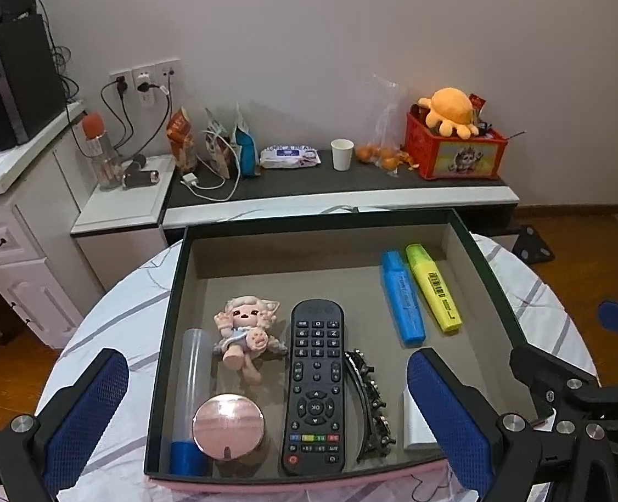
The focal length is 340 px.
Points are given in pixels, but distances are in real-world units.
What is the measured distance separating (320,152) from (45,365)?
4.273 feet

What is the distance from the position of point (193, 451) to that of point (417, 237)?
292 mm

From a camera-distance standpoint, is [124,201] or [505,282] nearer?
[505,282]

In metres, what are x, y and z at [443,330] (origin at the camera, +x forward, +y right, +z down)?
(0.290, 0.125, 0.072)

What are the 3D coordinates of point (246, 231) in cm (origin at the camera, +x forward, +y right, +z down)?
(32.7, -6.1, -1.9)

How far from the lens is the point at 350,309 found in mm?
314

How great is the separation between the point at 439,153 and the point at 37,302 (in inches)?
53.52

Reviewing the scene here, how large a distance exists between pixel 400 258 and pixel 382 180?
76.5cm

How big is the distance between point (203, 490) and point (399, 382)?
17.3cm

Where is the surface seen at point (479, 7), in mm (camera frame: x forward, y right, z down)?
(864, 647, -856)

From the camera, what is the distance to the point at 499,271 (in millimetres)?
349

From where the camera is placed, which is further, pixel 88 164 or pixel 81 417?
pixel 88 164

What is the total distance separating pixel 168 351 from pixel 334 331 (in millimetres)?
133

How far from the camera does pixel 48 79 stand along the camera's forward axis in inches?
27.68

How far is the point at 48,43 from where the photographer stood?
66.3 centimetres

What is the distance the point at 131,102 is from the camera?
94.1cm

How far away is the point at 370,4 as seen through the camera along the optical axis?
2.800 ft

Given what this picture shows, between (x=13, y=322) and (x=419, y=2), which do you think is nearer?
(x=419, y=2)

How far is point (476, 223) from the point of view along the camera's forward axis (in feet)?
3.51

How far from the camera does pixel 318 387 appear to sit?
0.24 meters

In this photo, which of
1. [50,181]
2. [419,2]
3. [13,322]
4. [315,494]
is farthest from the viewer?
[13,322]

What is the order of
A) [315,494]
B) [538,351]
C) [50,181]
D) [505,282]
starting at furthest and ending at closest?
[50,181] > [505,282] > [315,494] > [538,351]

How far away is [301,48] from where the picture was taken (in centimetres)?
93.4
